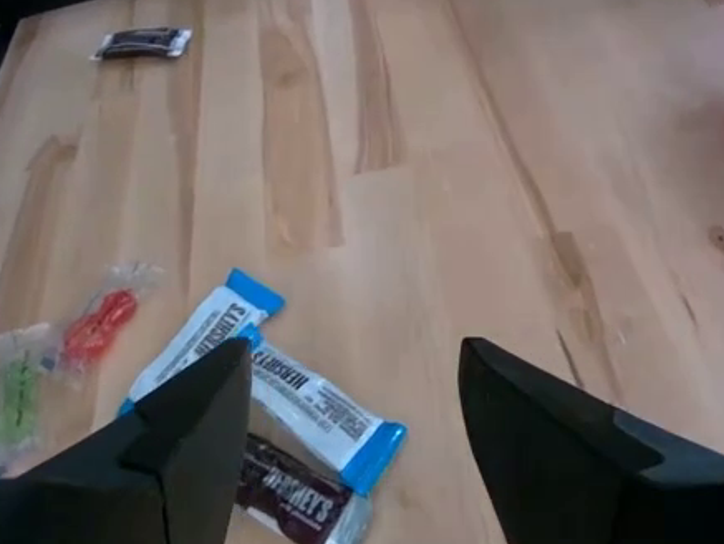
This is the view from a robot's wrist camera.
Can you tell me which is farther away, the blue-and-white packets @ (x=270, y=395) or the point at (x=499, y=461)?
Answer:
The blue-and-white packets @ (x=270, y=395).
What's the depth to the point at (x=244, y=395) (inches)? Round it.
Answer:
Around 4 inches.
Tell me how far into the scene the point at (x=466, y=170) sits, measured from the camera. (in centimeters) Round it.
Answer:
Around 30 centimeters.
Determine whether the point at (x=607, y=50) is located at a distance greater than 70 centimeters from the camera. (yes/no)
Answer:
No.
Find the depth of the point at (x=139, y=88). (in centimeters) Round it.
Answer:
Around 39 centimeters.
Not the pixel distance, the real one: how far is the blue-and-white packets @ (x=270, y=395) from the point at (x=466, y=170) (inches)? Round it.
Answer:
Around 6 inches.
